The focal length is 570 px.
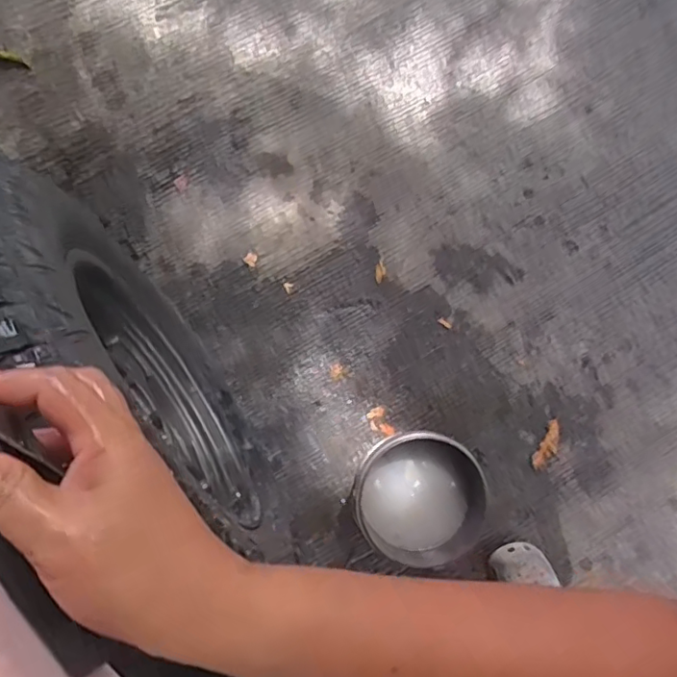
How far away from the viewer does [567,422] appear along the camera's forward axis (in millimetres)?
1253

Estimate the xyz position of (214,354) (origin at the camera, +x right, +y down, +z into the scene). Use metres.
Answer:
(-0.264, 0.034, 1.226)

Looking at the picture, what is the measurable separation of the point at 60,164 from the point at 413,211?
77.7 centimetres

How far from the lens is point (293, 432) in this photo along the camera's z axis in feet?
4.012

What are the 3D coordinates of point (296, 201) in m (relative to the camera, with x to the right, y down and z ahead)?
(-0.092, -0.301, 1.260)

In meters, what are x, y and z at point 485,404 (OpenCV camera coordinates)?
(0.319, 0.143, 1.245)

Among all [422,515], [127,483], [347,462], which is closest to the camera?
[127,483]

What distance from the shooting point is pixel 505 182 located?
1271mm

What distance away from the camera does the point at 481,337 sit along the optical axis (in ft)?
4.116

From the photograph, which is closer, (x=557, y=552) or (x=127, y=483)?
(x=127, y=483)

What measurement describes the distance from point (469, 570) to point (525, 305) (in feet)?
1.908

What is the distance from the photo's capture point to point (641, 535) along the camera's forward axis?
4.049ft

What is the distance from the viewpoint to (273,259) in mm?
1244

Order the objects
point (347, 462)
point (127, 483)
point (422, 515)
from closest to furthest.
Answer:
point (127, 483)
point (422, 515)
point (347, 462)

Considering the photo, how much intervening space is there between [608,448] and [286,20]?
3.904 ft

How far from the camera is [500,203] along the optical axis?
1.276 meters

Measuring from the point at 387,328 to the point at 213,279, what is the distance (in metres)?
0.390

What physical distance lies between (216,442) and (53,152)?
0.743 metres

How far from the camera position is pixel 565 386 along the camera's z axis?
1.261 metres

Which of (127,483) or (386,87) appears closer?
(127,483)

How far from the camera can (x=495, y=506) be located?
48.67 inches

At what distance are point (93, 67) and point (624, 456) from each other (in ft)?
4.680

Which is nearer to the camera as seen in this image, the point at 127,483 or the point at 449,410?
the point at 127,483
